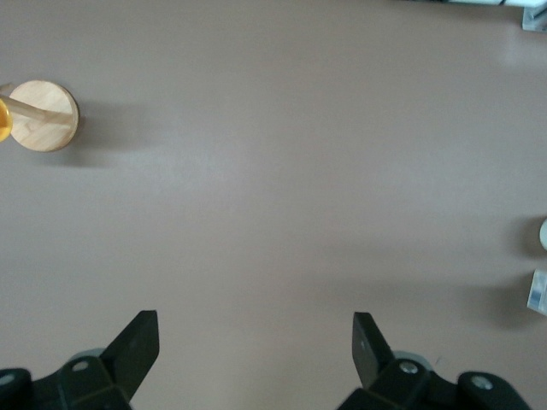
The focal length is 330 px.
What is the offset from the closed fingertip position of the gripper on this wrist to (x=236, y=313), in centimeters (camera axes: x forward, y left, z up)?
(47.0, 6.6, -13.8)

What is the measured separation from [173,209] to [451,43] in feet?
2.00

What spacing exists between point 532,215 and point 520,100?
22.0cm

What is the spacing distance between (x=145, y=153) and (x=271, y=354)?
45.2 cm

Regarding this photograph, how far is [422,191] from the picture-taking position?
24.58 inches

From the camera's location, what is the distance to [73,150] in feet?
2.04

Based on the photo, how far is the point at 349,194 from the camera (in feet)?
2.05

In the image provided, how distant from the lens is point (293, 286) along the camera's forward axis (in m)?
0.63

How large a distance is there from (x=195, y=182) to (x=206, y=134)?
9.2 centimetres

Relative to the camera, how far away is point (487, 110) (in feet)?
2.03

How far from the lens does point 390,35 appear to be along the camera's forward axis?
2.016ft

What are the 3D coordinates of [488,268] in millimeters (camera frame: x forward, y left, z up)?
(630, -407, -115)

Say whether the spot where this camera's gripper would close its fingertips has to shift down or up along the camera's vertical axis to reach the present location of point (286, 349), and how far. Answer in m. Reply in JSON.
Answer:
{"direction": "down", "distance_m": 0.210}

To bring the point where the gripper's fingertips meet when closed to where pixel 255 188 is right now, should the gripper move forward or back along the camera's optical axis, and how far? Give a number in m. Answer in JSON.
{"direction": "forward", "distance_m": 0.460}

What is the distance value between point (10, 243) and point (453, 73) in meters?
0.90

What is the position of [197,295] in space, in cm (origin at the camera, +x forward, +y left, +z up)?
(63.3, 15.0, -16.6)

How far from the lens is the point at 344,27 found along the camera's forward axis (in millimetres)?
614

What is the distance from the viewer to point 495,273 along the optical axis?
0.63 m

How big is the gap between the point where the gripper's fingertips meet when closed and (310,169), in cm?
48.4

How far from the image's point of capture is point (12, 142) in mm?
623

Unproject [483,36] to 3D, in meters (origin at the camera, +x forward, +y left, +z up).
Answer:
(0.614, -0.388, 0.323)

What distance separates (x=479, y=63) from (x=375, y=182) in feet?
0.97
